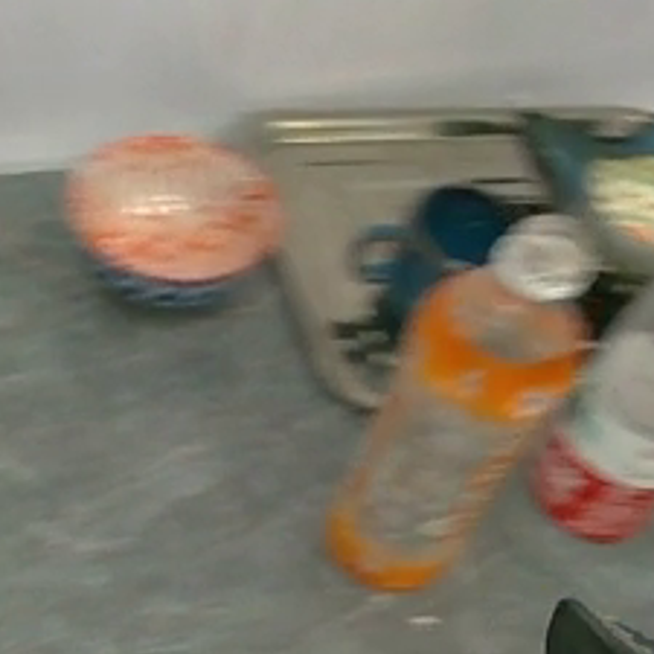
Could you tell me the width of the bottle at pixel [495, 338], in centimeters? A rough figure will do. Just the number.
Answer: 6
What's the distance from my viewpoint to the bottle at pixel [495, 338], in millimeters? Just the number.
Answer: 435
